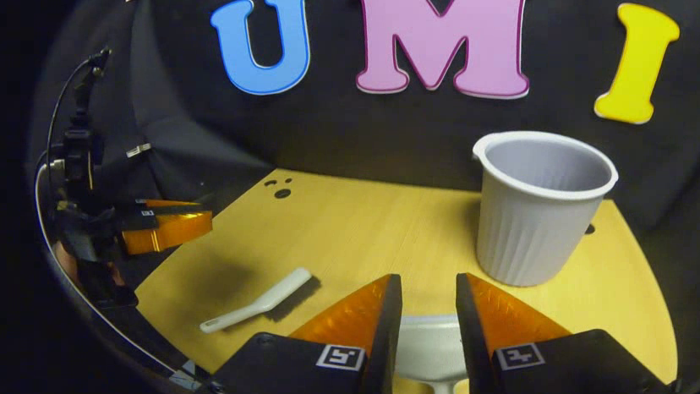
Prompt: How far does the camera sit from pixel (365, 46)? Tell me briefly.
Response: Somewhere near 18.3 inches.

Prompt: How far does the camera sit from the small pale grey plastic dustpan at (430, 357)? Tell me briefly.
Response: Somewhere near 12.2 inches.

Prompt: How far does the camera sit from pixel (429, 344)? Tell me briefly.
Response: Somewhere near 12.8 inches.

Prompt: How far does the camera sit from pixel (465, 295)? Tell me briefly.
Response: Somewhere near 4.7 inches.

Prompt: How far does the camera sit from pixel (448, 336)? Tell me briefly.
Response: Somewhere near 12.9 inches.

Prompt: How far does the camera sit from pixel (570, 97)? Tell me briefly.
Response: Somewhere near 14.3 inches.

